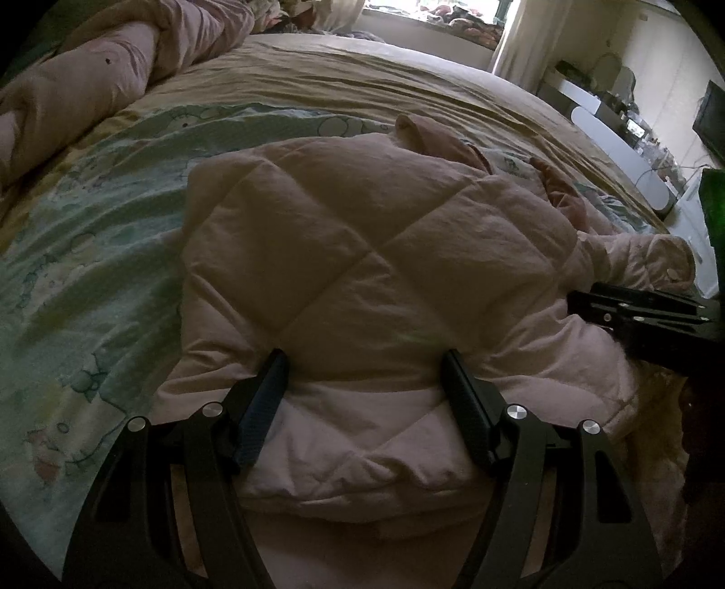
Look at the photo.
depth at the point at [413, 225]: 5 in
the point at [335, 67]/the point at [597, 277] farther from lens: the point at [335, 67]
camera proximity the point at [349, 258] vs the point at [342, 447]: the point at [342, 447]
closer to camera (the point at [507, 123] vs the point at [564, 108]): the point at [507, 123]
